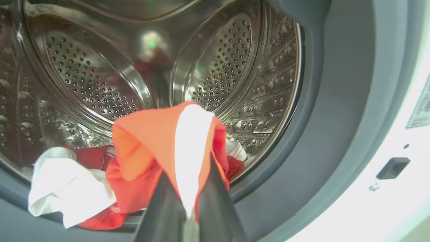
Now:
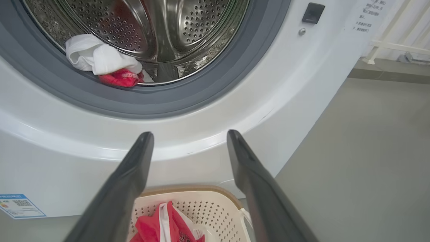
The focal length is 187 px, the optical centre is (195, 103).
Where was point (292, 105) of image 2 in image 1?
out of view
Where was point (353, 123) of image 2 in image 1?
hidden
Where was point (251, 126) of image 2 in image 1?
out of view
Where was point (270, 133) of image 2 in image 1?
out of view
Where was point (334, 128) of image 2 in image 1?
hidden
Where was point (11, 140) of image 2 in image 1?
out of view
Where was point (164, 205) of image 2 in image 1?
out of view
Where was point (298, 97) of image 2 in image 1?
out of view
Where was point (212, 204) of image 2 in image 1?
out of view
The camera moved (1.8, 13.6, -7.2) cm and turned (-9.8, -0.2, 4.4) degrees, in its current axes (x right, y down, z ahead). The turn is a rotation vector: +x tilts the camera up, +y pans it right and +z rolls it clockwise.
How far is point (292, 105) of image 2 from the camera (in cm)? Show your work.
Same point in image 1: out of view, so can't triangulate
Depth by eye ≈ 28.2 cm
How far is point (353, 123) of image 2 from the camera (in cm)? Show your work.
Same point in image 1: hidden, so can't triangulate
Depth by eye ≈ 79.5 cm
